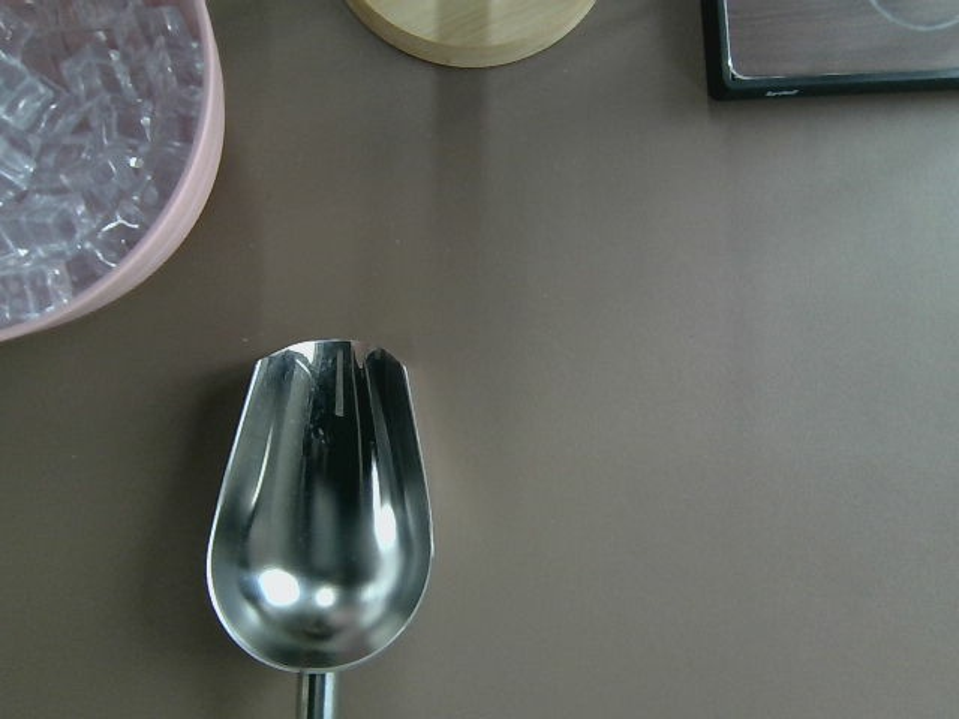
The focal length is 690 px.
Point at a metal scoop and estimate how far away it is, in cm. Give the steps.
Location: (321, 538)
Opposite edges: (290, 670), (370, 349)
Size in pixels = sqrt((370 - 290)^2 + (670 - 349)^2) = 331 px
Physical size: about 14.6 cm
Distance = focal length * physical size / size in pixels = 690 * 14.6 / 331 = 30.4 cm
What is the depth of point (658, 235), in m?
0.349
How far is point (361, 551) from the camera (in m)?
0.310
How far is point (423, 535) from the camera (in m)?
0.313
